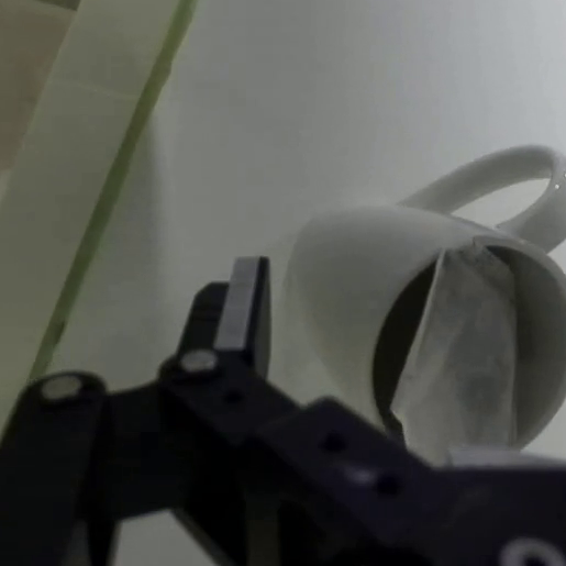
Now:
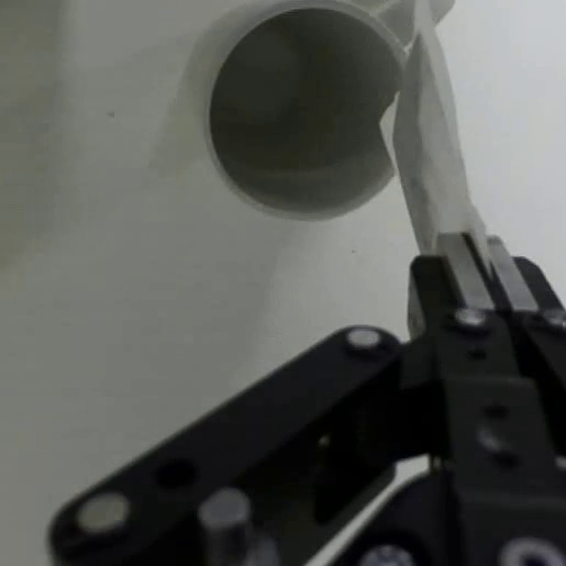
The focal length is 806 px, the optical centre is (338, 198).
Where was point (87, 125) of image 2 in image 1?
hidden
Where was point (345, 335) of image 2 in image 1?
on the gripper
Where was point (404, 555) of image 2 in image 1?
on the gripper
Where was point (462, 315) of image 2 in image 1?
on the gripper
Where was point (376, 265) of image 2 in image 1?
hidden
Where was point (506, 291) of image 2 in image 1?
on the gripper
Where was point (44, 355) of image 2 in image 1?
out of view
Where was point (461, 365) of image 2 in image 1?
on the gripper
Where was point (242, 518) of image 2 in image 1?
on the gripper
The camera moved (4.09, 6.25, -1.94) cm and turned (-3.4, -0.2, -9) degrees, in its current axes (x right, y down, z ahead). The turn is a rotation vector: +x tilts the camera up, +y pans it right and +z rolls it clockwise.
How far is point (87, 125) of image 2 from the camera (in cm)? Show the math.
Match in image 1: hidden, so can't triangulate
Depth by eye: about 32.9 cm
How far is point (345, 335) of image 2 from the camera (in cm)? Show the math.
Match in image 1: it moves with the camera, so can't triangulate
Depth by eye: about 12.3 cm
